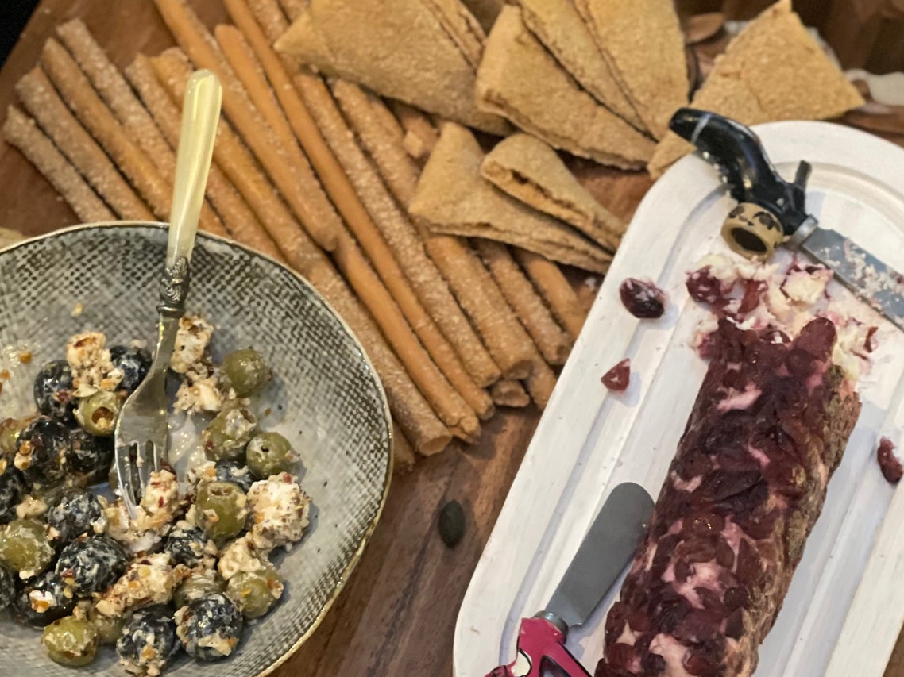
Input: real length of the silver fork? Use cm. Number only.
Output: 14.7
